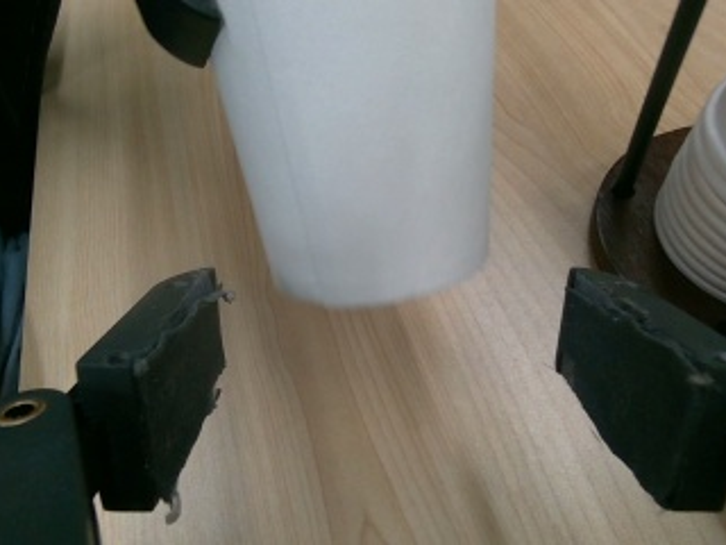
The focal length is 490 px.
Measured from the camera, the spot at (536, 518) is 15.5 cm away.
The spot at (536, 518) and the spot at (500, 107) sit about 18.7 cm from each other.
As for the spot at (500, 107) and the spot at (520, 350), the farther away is the spot at (500, 107).
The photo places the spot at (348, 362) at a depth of 19.1 cm.
